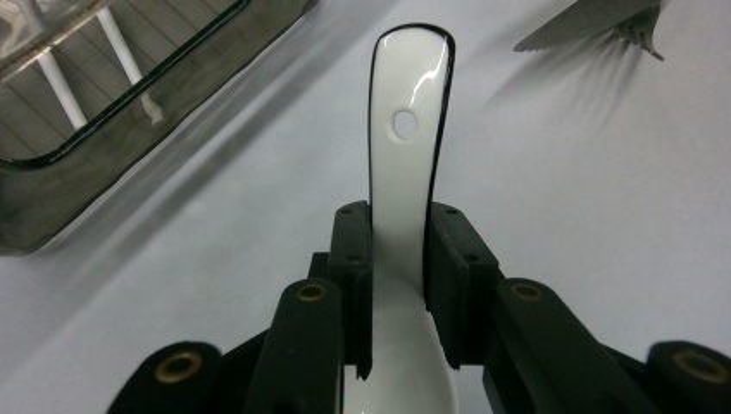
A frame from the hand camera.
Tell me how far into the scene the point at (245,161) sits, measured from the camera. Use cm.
approx. 14.1 cm
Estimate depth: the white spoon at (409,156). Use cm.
approx. 8.6 cm
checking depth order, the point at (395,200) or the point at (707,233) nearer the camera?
the point at (395,200)
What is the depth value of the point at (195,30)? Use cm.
approx. 14.4 cm
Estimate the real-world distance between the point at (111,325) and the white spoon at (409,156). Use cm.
approx. 11.8 cm
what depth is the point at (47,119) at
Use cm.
approx. 13.1 cm
